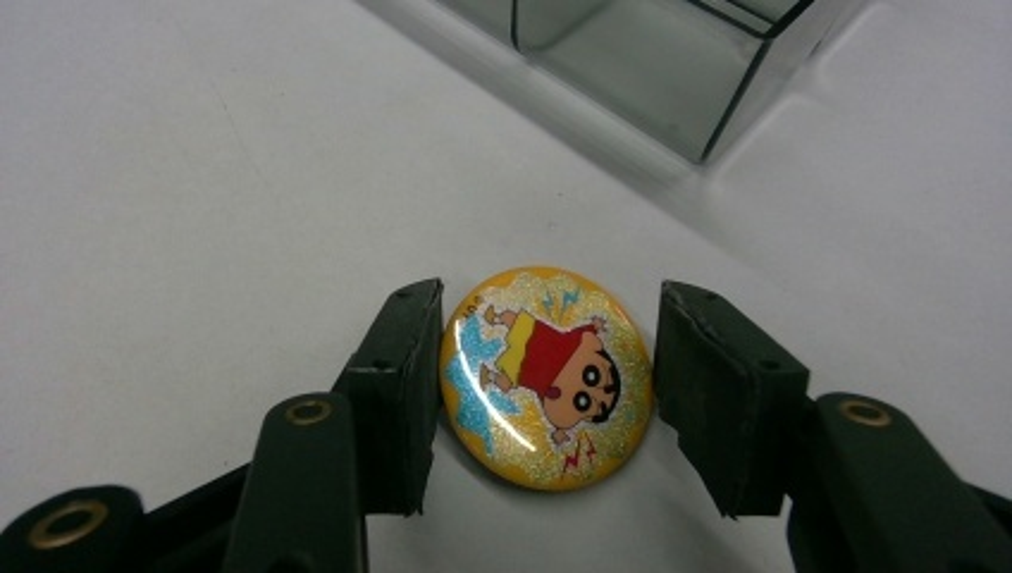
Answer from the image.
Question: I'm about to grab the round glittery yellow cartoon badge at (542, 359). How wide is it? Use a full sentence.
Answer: A grasp on the round glittery yellow cartoon badge at (542, 359) requires a jaw opening of about 3.5 cm.

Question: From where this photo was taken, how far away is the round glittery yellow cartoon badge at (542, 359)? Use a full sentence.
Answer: The round glittery yellow cartoon badge at (542, 359) has a depth from the camera of 8.7 cm.

